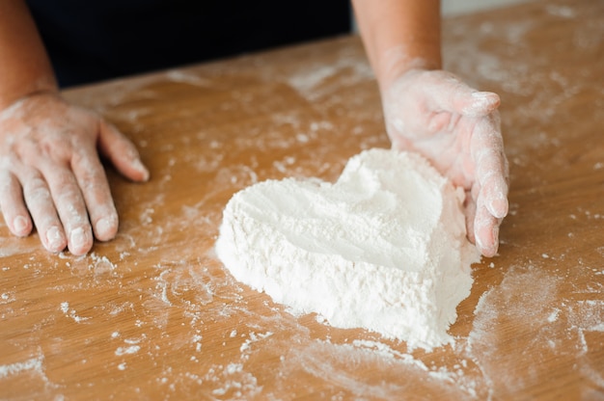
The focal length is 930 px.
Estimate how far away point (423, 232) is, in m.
0.754
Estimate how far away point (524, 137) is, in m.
0.925
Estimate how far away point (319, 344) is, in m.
0.708
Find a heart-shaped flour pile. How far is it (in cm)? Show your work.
Position in the image: (357, 247)
Endpoints: (220, 227), (477, 260)
Apparent size = √((477 − 220)² + (260 − 227)²) = 259 px
Real size ≈ 21.0 cm
Distance = focal length × real size ÷ apparent size = 930 × 21.0 ÷ 259 = 75.4 cm
